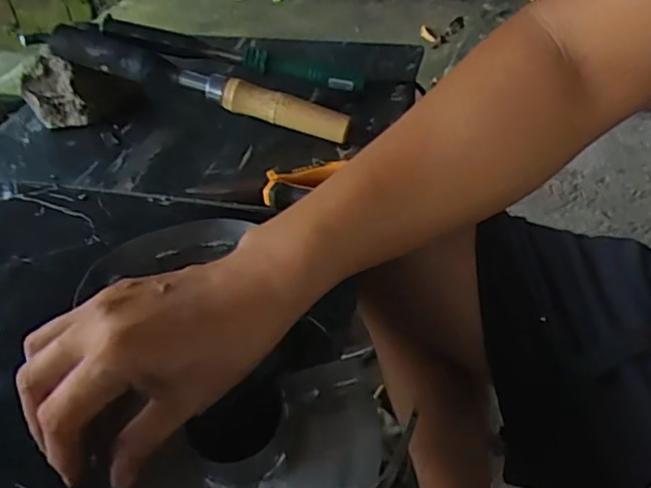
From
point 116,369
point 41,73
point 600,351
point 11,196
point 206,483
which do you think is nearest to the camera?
point 116,369

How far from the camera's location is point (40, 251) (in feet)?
1.668

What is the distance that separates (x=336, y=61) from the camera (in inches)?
26.59

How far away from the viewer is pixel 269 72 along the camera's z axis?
62.7 centimetres

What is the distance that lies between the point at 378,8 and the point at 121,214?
8.018 feet

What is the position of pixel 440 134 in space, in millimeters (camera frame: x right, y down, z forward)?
(67, -64, 370)

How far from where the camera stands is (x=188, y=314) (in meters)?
0.319

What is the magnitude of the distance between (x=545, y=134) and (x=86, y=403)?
0.294m

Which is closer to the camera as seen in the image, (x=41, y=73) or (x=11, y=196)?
(x=11, y=196)

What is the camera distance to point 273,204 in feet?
1.707

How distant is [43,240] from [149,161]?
12.2 cm

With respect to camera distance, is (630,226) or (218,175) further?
(630,226)

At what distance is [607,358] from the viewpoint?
1.506 feet

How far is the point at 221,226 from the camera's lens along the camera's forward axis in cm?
49.2

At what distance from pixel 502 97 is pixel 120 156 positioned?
372 mm

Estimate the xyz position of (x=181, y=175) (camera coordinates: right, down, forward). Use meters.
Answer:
(-0.130, -0.062, 0.571)

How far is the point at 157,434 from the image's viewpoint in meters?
0.329

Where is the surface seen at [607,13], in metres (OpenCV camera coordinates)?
(0.149, -0.122, 0.335)

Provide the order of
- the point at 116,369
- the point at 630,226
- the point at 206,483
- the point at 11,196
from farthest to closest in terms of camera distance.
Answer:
1. the point at 630,226
2. the point at 11,196
3. the point at 206,483
4. the point at 116,369

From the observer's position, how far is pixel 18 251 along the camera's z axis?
506mm

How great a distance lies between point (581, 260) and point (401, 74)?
10.93 inches

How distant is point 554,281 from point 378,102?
0.247 meters

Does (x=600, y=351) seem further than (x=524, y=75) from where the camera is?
Yes
